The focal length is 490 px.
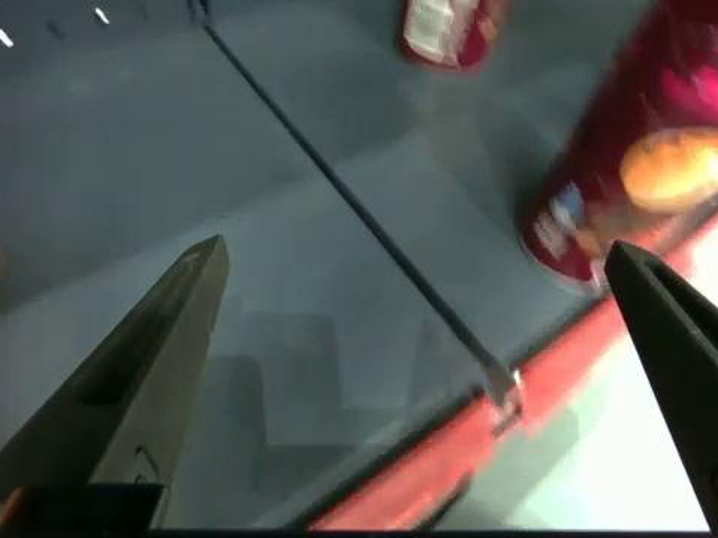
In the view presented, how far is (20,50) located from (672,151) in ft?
1.085

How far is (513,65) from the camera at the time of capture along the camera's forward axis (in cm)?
33.9

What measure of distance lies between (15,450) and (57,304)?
0.532 ft

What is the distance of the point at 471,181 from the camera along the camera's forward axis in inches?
10.84

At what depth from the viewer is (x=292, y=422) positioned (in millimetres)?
195

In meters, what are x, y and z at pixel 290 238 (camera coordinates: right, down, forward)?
(-0.033, -0.015, 0.243)

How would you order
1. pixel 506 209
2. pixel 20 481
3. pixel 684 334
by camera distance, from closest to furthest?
pixel 20 481 < pixel 684 334 < pixel 506 209

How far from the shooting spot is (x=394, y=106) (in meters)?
0.303

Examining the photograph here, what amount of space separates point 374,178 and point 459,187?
0.047 meters

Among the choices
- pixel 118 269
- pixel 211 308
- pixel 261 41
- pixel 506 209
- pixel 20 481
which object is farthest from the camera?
pixel 261 41

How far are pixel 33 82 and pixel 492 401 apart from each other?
293 millimetres

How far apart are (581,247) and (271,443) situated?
0.163m

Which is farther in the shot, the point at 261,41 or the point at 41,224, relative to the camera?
the point at 261,41

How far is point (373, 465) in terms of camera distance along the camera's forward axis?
189mm

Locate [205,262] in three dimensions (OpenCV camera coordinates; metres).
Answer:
(-0.035, -0.001, 0.114)

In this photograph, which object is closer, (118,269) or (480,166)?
(118,269)

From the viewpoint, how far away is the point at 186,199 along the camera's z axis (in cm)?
24.9

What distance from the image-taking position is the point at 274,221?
24.7 centimetres

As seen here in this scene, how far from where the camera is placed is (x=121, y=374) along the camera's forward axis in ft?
0.285

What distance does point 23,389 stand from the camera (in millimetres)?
193

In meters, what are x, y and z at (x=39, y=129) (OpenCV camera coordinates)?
(-0.164, -0.072, 0.264)

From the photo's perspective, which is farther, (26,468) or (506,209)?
(506,209)

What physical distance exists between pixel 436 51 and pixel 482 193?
10.7 centimetres
